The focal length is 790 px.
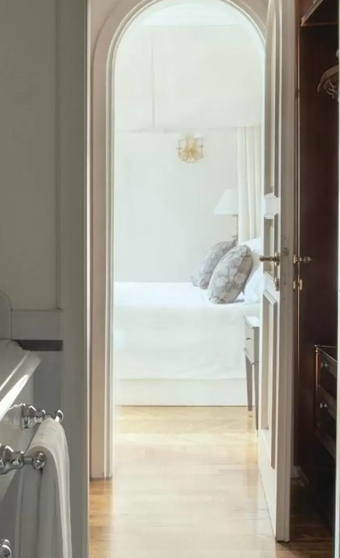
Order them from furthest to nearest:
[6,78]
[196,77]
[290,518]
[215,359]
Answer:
[196,77]
[215,359]
[290,518]
[6,78]

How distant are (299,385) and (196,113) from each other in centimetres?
360

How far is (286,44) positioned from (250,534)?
5.99ft

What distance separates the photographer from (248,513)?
10.7 feet

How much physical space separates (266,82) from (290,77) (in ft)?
1.31

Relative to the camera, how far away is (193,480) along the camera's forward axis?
3631 millimetres

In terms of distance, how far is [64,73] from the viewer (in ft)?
6.95

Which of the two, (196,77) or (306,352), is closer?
(306,352)

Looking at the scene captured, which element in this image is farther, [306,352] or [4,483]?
[306,352]

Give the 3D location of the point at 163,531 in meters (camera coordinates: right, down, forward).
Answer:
(-0.03, 0.95, 3.08)

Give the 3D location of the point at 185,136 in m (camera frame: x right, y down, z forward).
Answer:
(0.14, -1.25, 6.93)

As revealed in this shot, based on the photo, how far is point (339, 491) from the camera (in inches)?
91.4

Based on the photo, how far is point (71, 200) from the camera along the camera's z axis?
7.04 feet

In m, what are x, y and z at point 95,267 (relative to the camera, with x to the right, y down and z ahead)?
(-0.33, -0.05, 3.49)

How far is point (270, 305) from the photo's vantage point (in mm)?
3257

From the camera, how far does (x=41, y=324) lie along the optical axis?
2.17 metres

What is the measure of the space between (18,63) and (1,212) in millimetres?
411

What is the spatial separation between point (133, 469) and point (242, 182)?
3469 mm

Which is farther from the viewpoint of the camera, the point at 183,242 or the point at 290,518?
the point at 183,242

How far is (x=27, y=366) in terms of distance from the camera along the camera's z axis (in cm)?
188

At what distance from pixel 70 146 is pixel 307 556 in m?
1.72

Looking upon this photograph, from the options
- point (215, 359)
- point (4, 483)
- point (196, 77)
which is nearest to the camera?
point (4, 483)

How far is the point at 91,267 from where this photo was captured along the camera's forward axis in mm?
3410
